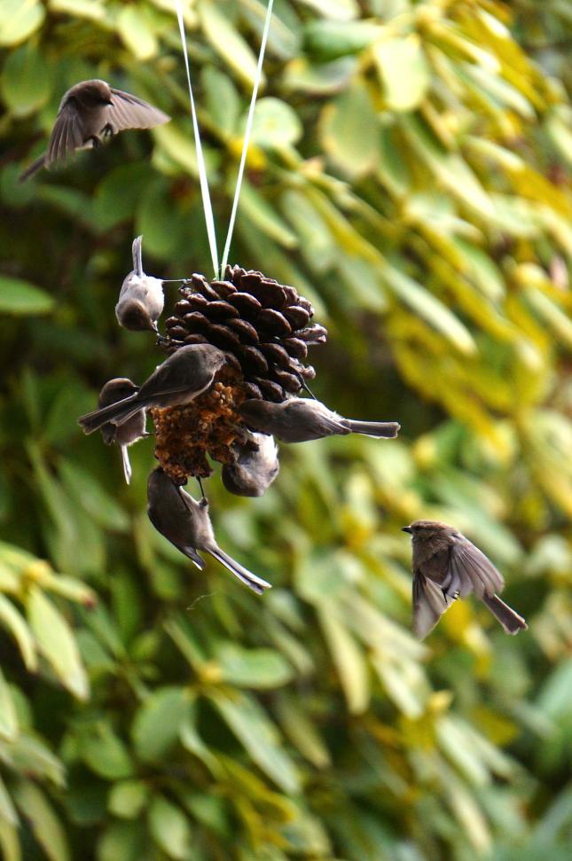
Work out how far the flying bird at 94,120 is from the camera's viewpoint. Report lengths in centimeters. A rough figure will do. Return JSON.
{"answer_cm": 108}
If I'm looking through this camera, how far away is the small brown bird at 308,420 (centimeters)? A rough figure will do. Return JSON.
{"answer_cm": 95}
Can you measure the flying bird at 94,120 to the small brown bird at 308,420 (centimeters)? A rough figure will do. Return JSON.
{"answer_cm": 27}
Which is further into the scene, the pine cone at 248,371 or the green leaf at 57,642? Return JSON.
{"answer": "green leaf"}
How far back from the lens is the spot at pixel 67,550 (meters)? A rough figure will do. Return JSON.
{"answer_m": 1.66}
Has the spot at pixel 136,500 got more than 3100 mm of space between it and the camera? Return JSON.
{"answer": false}
